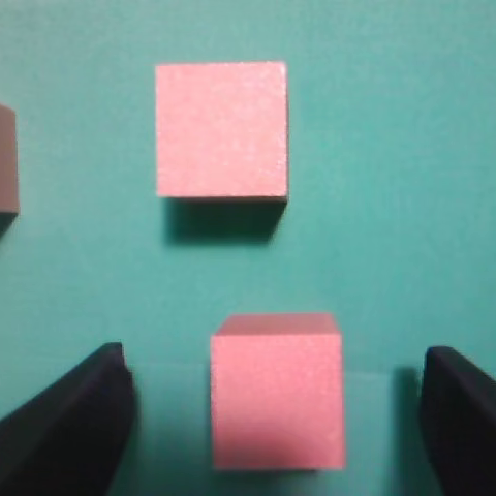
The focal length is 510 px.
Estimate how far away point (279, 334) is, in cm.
11.7
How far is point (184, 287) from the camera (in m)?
0.146
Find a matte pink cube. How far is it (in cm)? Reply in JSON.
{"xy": [276, 389], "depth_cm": 11.6}
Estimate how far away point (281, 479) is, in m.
0.145
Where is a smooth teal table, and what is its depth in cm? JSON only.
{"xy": [441, 155], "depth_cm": 14.3}
